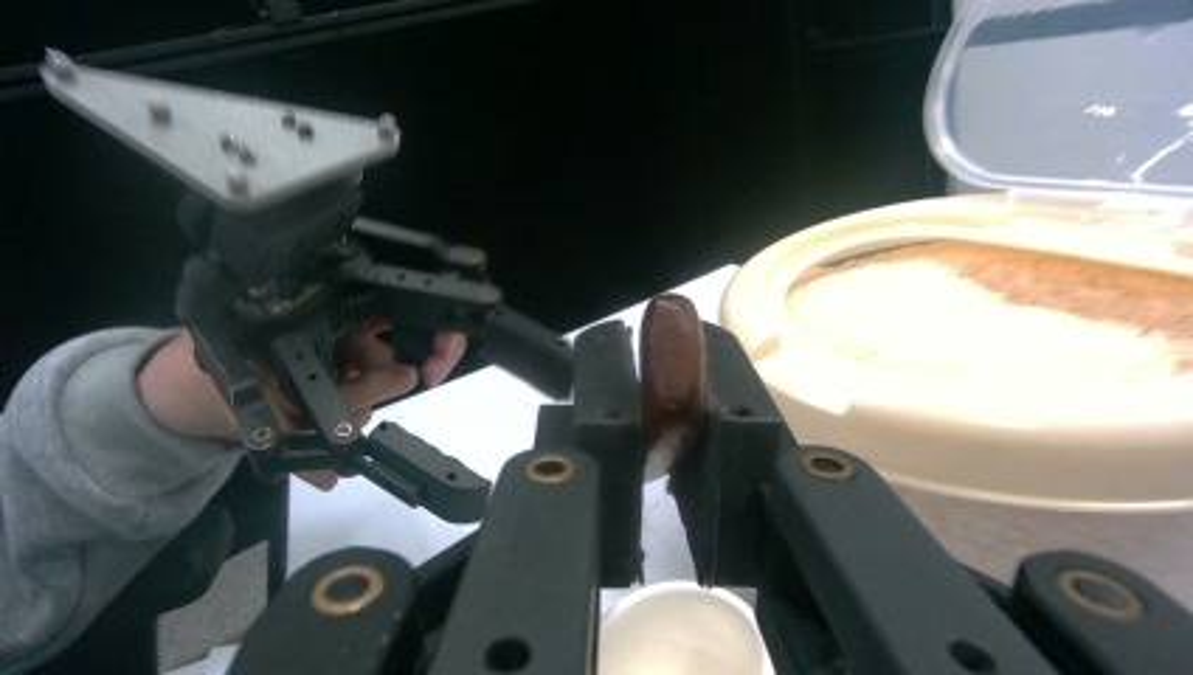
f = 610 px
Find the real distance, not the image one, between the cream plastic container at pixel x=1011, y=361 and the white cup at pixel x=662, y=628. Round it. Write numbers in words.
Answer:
sixteen centimetres
